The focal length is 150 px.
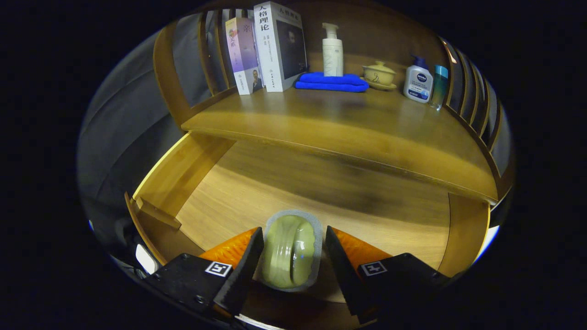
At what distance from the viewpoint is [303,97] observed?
0.681 ft

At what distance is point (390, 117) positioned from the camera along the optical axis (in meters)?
0.153

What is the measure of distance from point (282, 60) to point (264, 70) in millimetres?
40

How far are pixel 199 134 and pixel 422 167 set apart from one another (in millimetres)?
317

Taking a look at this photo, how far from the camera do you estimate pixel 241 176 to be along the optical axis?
24.4cm

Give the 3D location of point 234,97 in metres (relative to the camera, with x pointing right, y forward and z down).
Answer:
(-0.130, 0.255, -0.174)

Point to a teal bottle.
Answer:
(440, 86)

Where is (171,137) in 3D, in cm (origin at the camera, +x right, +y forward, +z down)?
(-60.9, 51.7, -18.9)

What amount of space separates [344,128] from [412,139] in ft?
0.256

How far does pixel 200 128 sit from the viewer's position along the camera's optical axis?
0.182 m

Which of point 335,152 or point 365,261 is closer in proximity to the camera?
point 365,261

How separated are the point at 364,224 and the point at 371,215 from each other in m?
0.017

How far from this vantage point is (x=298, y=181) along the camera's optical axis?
226 millimetres

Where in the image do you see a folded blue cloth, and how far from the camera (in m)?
(332,82), 0.218 m

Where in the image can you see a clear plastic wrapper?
(290,249)

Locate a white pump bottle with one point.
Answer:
(332, 50)

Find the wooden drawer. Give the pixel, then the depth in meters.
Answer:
[321,192], 0.209 meters

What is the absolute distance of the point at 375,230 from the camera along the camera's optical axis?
161 millimetres

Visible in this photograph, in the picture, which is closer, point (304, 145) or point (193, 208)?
point (304, 145)

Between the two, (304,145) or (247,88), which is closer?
(304,145)

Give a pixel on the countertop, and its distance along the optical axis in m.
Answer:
(330, 124), 0.146 m

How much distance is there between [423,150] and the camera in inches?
4.28

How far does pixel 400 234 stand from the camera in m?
0.149
